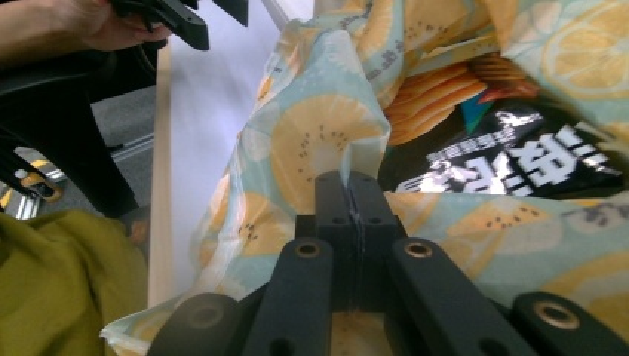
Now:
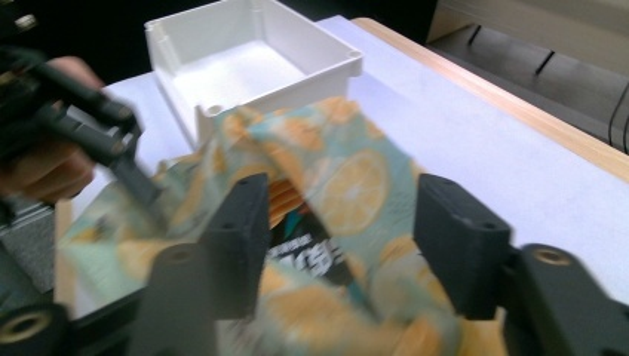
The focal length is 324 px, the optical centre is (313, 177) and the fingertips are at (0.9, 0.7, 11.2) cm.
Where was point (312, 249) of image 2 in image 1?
[522, 148]
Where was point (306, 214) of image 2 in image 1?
[499, 99]
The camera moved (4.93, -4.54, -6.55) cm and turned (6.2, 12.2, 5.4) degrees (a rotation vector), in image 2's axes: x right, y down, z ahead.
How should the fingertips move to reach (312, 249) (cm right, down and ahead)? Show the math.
In image 1: (522, 148)
Lens distortion: small
With the camera's turn undone = (522, 148) rotated by (-6.2, -12.2, -5.4) degrees = (432, 170)
Parallax in x = 432 − 312 = 120 px
Pixels from centre = 432 − 313 = 119 px
Depth = (focal length × move right − pixels from centre × move ahead) ÷ parallax = (324 × 4.93 − 119 × (-6.55)) ÷ 120 = (1597.32 − (-779.45)) ÷ 120 = 2376.77 ÷ 120 = 19.8 cm
Right of the camera = (x − centre x) × depth ÷ focal length = (312 − 313) × 19.8 ÷ 324 = -0.1 cm
Down from the camera = (y − centre y) × depth ÷ focal length = (249 − 177) × 19.8 ÷ 324 = 4.4 cm
Offset = (right, down, depth) − fingertips = (-0.1, 4.4, 19.8) − (0.9, 0.7, 11.2) = (-1.0, 3.7, 8.6) cm
If I closed now, would that point be between the fingertips? no
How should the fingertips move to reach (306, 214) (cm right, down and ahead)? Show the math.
In image 1: (499, 99)
Lens distortion: small
With the camera's turn undone = (499, 99) rotated by (-6.2, -12.2, -5.4) degrees = (408, 128)
Parallax in x = 408 − 306 = 102 px
Pixels from centre = 408 − 313 = 95 px
Depth = (focal length × move right − pixels from centre × move ahead) ÷ parallax = (324 × 4.93 − 95 × (-6.55)) ÷ 102 = (1597.32 − (-622.25)) ÷ 102 = 2219.57 ÷ 102 = 21.8 cm
Right of the camera = (x − centre x) × depth ÷ focal length = (306 − 313) × 21.8 ÷ 324 = -0.5 cm
Down from the camera = (y − centre y) × depth ÷ focal length = (214 − 177) × 21.8 ÷ 324 = 2.5 cm
Offset = (right, down, depth) − fingertips = (-0.5, 2.5, 21.8) − (0.9, 0.7, 11.2) = (-1.4, 1.8, 10.6) cm
If I closed now, would that point be between the fingertips? no
